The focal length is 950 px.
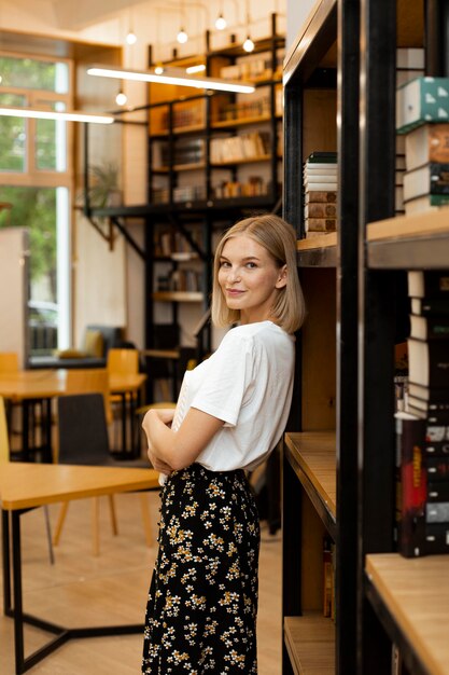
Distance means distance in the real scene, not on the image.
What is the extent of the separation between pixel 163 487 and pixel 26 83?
10.6 m

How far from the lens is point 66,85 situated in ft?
40.8

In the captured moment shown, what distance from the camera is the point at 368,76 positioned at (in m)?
1.38

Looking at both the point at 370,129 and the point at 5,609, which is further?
the point at 5,609

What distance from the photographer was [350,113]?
1.56 metres

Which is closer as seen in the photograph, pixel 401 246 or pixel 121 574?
pixel 401 246

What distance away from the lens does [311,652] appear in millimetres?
2402

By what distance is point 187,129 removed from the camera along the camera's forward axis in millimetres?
11586

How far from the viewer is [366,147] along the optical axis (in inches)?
54.4

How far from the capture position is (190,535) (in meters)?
2.45

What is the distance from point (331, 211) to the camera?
2297 millimetres

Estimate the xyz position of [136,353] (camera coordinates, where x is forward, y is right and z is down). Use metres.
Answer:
(8.56, -0.79, 0.14)

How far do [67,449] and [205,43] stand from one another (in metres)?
7.62

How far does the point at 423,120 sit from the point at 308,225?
1007 mm

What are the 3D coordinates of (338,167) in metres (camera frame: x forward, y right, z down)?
(1.59, 0.19, -0.28)

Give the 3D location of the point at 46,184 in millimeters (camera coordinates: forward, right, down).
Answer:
(12320, -2301, -1973)

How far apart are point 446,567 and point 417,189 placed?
1.80ft

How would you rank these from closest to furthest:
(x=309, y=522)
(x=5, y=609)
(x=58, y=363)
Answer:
1. (x=309, y=522)
2. (x=5, y=609)
3. (x=58, y=363)

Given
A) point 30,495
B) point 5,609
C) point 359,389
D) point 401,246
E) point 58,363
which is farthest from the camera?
point 58,363

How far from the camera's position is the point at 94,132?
1226cm

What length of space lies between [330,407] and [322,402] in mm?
27

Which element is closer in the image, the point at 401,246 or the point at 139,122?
the point at 401,246

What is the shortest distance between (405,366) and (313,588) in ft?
3.41
